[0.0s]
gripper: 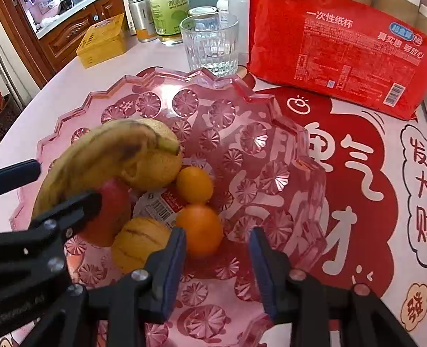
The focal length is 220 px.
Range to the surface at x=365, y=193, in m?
0.204m.
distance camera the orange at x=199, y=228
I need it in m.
0.163m.
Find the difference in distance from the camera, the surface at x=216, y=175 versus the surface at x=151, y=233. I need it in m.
0.074m.
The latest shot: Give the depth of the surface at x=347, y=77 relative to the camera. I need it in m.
0.232m.
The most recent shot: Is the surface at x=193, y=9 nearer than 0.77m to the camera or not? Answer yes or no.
Yes.
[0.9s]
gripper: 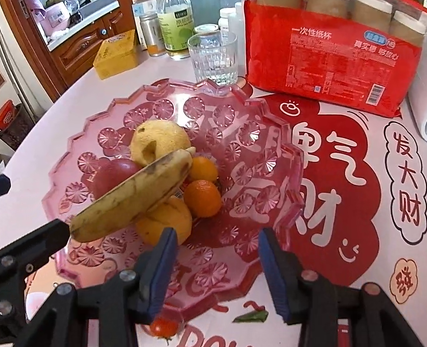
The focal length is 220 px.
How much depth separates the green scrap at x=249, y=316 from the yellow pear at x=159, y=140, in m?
0.050m.
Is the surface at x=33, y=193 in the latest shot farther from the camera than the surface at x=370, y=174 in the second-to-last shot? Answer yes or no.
Yes.
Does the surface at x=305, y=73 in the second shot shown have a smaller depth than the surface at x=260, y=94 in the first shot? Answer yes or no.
No.
